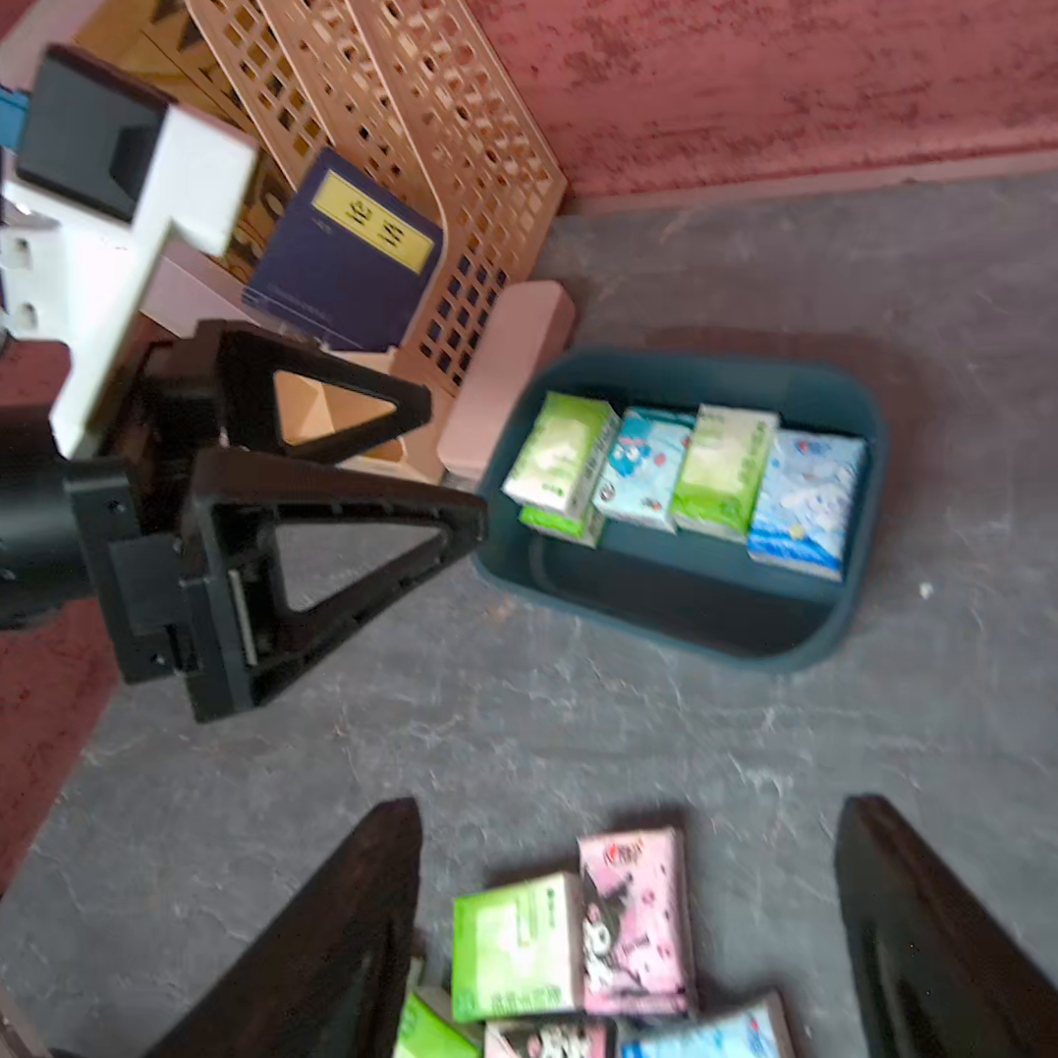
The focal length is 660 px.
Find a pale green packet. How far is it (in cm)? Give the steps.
Pixel: (725, 464)
Opposite edges: (705, 533), (740, 409)
Span in the image = √((740 - 705)² + (533 - 409)²) = 129 px
Real span ≈ 7.7 cm
Depth = focal length × real span / span in the image = 660 × 7.7 / 129 = 39.4 cm
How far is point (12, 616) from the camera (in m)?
0.189
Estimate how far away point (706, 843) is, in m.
0.350
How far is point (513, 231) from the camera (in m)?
0.591
